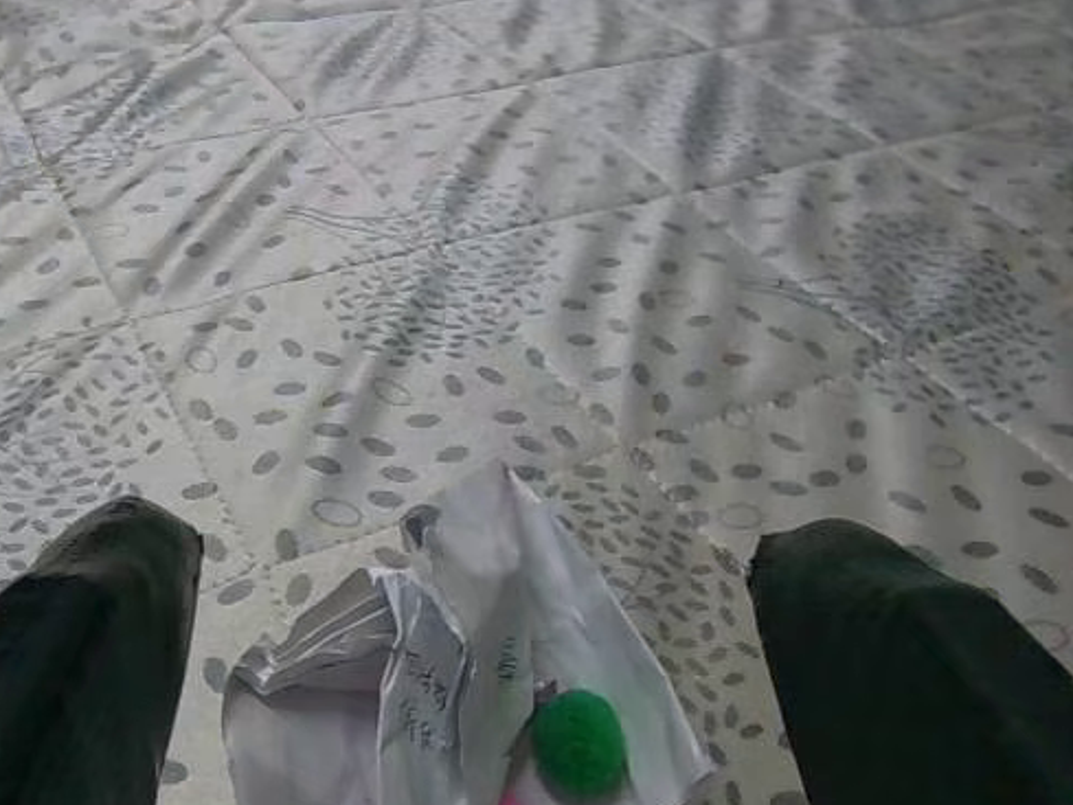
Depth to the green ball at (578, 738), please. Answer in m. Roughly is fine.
0.17 metres or so.
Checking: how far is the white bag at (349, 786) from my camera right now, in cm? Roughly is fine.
Around 16 centimetres.
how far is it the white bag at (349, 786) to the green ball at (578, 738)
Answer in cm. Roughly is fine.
It's about 4 centimetres.
